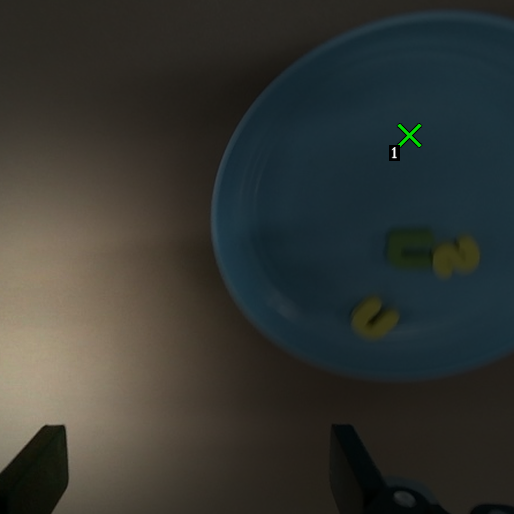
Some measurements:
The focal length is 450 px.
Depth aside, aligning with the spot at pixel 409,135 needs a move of 10.1 cm to the right and 12.2 cm up.
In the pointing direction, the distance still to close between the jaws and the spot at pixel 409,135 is 6.9 cm.
